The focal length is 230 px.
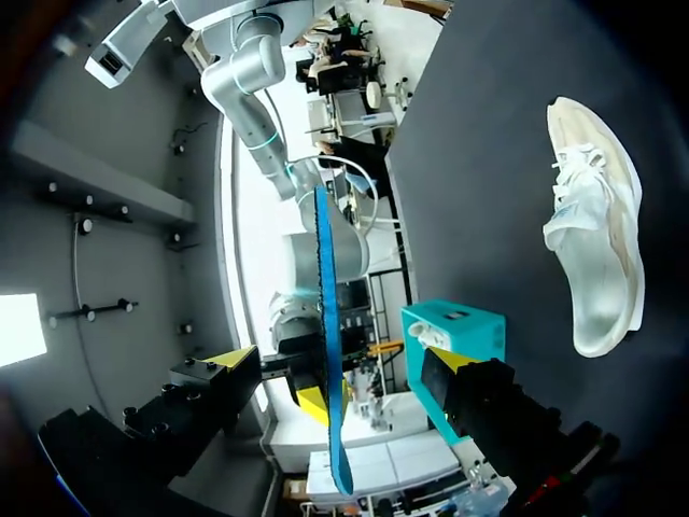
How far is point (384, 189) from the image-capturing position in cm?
258.2

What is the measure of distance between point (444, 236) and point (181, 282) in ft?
11.057

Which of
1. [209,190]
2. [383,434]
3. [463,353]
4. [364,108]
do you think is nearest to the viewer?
[463,353]

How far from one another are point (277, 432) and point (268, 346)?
1527 millimetres

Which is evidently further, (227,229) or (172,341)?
(227,229)

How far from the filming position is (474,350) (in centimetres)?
36.6

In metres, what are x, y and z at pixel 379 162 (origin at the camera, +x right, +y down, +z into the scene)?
(0.384, -1.060, 2.183)

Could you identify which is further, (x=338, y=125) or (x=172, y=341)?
(x=338, y=125)

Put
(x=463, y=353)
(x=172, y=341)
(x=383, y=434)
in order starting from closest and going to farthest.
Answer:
(x=463, y=353)
(x=172, y=341)
(x=383, y=434)

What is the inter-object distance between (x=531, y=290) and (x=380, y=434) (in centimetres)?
323.7

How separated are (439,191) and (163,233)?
323.6cm

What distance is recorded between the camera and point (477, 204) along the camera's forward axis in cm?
42.6

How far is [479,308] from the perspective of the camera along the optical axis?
47.6 cm

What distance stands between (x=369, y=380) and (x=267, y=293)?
192.7 cm

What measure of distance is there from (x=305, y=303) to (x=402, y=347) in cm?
271.7

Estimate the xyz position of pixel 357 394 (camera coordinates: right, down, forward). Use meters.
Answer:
(0.238, 2.021, 3.110)

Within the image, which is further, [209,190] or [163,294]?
[209,190]

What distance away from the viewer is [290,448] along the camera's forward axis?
2508mm

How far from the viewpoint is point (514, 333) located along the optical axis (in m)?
0.345

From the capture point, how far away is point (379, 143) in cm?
319.0

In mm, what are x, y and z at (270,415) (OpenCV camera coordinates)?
(-1222, 2573, 3121)

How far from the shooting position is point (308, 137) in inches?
127.77

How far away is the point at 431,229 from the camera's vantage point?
70.0 centimetres
